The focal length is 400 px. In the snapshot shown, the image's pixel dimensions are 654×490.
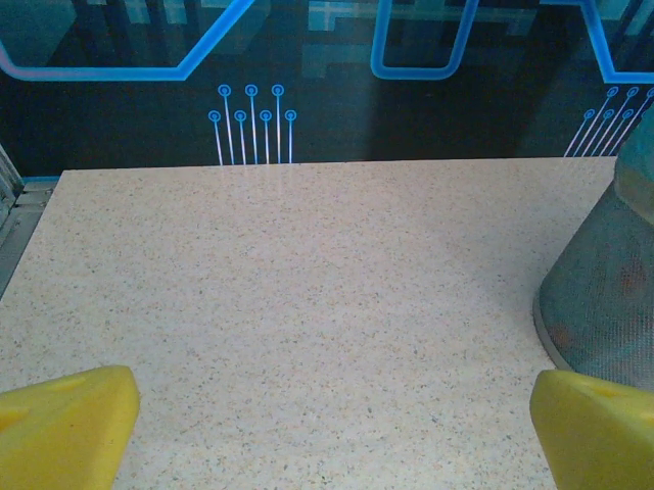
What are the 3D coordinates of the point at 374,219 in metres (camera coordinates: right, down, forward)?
(0.068, -0.035, 0.574)

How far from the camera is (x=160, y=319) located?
1.454 feet

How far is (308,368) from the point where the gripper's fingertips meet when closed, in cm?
33.9

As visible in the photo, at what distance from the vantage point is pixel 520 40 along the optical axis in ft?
1.814

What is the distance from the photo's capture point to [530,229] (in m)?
0.586

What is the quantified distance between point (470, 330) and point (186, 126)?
0.477 m

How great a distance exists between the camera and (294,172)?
2.087 feet

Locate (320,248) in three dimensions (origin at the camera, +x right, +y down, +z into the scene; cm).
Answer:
(-0.9, 0.5, 53.0)

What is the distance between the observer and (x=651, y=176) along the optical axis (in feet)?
0.956

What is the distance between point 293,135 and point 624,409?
589 mm

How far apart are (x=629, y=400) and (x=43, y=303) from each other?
1.743ft

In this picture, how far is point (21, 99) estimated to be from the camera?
0.519 metres

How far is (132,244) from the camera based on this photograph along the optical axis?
1.678 ft

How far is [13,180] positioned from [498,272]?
0.710 metres

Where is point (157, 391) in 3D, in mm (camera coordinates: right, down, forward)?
(-167, 145, 389)

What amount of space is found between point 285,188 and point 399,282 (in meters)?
0.229

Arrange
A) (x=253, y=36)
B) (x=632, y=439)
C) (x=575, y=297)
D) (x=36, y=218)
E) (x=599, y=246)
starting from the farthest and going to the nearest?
(x=36, y=218) → (x=253, y=36) → (x=575, y=297) → (x=599, y=246) → (x=632, y=439)

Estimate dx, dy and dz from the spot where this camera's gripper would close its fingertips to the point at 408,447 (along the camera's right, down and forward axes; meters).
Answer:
(0.075, 0.157, 0.278)

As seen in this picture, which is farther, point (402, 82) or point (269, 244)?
point (402, 82)

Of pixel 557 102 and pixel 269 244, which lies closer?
pixel 269 244

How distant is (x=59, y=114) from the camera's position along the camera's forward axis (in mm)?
540

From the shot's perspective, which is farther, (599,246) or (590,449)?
(599,246)

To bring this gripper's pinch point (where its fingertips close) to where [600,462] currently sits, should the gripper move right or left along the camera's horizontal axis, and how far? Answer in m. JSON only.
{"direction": "right", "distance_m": 0.048}

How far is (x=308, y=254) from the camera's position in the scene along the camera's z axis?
0.522 metres

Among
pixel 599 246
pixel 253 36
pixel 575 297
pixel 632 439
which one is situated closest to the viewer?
pixel 632 439

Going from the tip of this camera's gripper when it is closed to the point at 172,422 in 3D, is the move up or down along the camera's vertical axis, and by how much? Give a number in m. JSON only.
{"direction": "down", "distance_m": 0.133}
